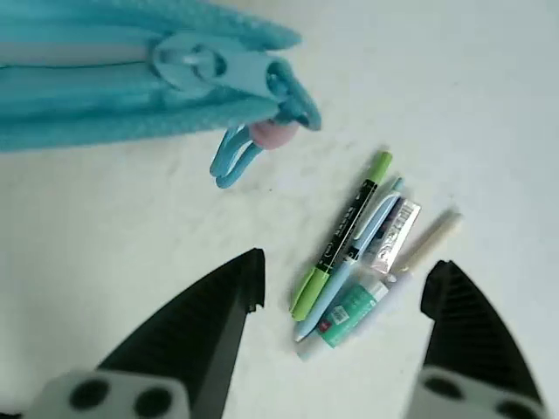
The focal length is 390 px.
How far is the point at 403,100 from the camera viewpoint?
300 millimetres

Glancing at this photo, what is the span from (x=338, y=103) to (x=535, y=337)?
0.879 ft

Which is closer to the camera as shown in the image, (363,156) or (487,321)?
(487,321)

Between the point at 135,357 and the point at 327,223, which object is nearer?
the point at 135,357

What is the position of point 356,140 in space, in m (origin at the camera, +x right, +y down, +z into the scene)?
(0.051, -0.051, 0.292)

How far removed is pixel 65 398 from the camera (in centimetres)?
7.0

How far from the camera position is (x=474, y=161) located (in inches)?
12.52

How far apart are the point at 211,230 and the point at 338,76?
0.143 meters

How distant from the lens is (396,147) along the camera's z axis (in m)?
0.300

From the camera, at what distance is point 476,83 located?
314mm

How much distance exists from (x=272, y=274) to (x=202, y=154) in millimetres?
98

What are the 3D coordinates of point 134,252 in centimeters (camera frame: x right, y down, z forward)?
(-10.1, 2.9, 26.2)

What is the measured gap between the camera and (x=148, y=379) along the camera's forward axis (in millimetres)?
75

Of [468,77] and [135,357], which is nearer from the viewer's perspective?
[135,357]

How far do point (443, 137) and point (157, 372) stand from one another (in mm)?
287

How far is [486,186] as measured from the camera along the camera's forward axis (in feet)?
1.058

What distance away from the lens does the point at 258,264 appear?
0.429 feet

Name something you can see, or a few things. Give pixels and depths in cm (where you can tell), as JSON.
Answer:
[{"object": "small teal-labelled tube", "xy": [348, 311], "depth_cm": 28.9}, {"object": "pale stick", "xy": [430, 240], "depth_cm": 31.3}, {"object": "green pen", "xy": [341, 234], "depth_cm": 28.9}, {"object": "pink bead", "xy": [266, 133]}, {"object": "light blue pen", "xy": [351, 260], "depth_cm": 29.4}]
